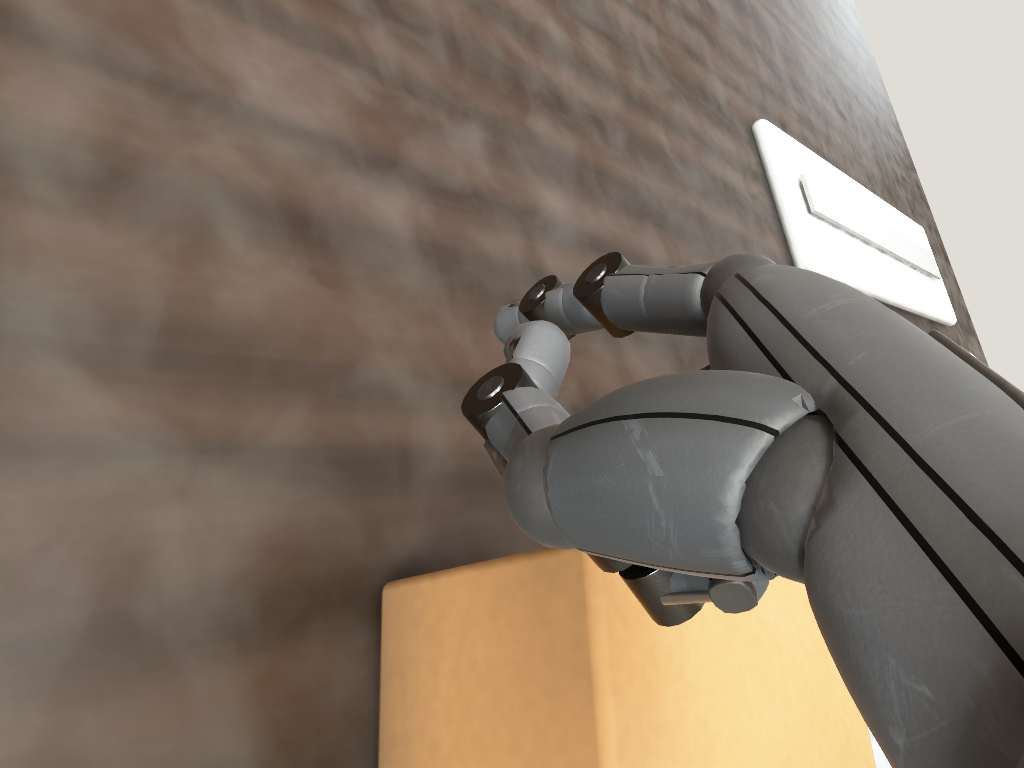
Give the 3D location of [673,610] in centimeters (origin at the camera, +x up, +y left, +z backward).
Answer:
(-3.9, -2.8, -12.6)

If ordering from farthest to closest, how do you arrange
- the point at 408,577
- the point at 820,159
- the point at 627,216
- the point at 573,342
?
the point at 820,159
the point at 627,216
the point at 573,342
the point at 408,577

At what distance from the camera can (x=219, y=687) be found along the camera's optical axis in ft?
0.702

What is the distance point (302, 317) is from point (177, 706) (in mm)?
136

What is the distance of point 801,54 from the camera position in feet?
3.160

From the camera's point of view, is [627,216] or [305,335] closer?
[305,335]

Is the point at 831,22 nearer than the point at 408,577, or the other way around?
the point at 408,577

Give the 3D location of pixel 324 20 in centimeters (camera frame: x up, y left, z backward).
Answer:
(16.7, 8.6, -33.4)

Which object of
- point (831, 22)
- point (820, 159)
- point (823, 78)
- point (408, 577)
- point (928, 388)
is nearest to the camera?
point (928, 388)

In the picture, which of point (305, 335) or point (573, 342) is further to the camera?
point (573, 342)

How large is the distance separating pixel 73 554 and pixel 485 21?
36.5 cm

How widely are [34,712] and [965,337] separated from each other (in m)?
1.292

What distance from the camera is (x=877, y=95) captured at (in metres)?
1.263

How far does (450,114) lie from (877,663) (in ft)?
1.190

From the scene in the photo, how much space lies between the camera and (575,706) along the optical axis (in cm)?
18.8

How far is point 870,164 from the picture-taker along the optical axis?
1053 mm

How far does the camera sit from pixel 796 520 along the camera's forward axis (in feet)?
0.246

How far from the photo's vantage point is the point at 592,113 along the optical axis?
19.36 inches

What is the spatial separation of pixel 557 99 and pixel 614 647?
0.371 metres

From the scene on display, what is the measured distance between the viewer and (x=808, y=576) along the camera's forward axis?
0.072 metres

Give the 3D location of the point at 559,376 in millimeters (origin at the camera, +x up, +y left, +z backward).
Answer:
(1, -9, -142)

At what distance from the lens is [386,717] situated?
241 mm

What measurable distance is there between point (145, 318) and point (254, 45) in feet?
0.448
